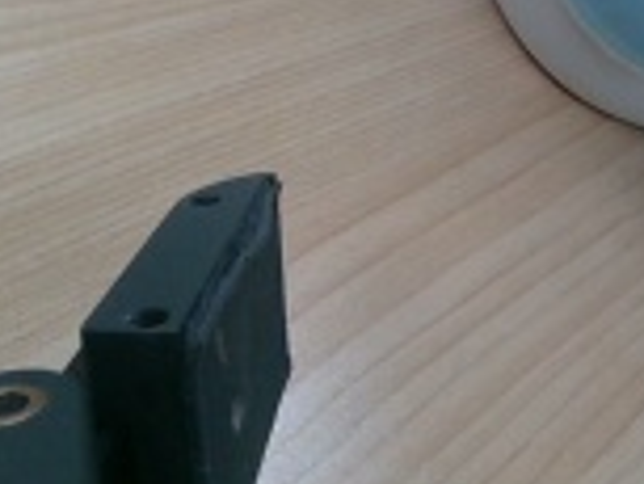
From the spot at pixel column 111, row 359, how far is the spot at pixel column 141, row 380 (cm)?
0.3 cm.

How far from the camera would you say the spot at pixel column 456, row 124 is (cm)?
24.0 cm.

Tell which is farther away: the spot at pixel column 380, row 23 or the spot at pixel column 545, row 473.
The spot at pixel column 380, row 23.

Tell me the distance between the camera and the spot at pixel column 141, row 380. Use cm.
8.1 cm.

For this image, is the camera closer to the spot at pixel column 545, row 456 or not, when compared with the spot at pixel column 111, row 359? (Y/N)
N.

Estimate depth: the spot at pixel column 528, row 18. Use cm.
25.5 cm.

Give the 3D distance separating the spot at pixel column 545, row 473 and the spot at pixel column 528, row 18. Use cm.
13.2 cm.

How far is the spot at pixel column 545, row 456 from the spot at pixel column 456, row 124 (cm)?
9.3 cm.

